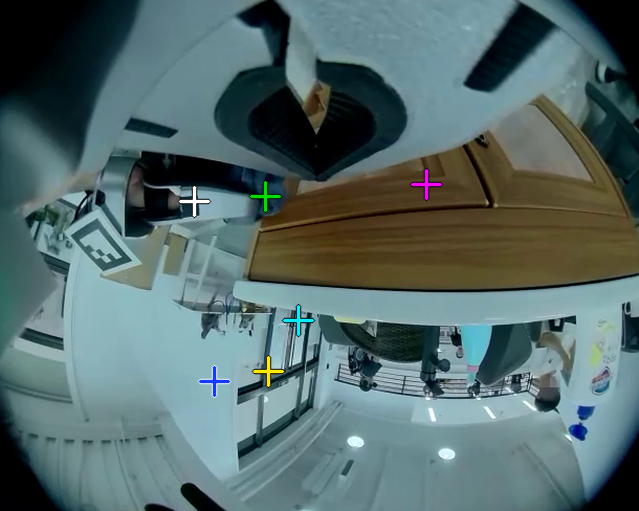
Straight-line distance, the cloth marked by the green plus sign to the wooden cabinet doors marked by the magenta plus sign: 0.162 metres.
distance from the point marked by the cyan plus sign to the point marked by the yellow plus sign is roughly 1.558 metres
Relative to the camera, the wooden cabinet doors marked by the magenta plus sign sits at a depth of 0.130 metres.
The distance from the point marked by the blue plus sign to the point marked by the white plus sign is 3.082 metres.
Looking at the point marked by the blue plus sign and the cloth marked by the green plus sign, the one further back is the point marked by the blue plus sign.
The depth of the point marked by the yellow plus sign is 3.178 metres.
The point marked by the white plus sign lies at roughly 0.107 metres from the camera.
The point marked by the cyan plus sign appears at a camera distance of 4.280 metres.
